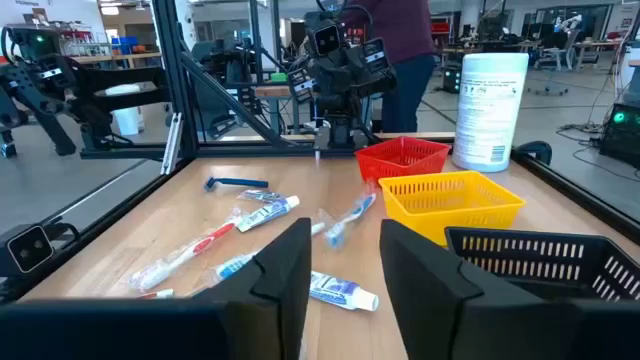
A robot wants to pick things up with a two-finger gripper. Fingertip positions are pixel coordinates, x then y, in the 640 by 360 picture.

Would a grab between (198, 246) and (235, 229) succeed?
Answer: No

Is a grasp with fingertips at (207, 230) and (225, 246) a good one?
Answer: Yes

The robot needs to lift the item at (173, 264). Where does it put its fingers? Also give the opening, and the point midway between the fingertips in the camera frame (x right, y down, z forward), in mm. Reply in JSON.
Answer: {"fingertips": [[212, 228], [235, 238]], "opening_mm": 49, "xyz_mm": [-132, 75, 452]}

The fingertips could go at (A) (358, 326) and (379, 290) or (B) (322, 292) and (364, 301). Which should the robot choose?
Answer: A

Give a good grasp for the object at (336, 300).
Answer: [[325, 318], [359, 278]]

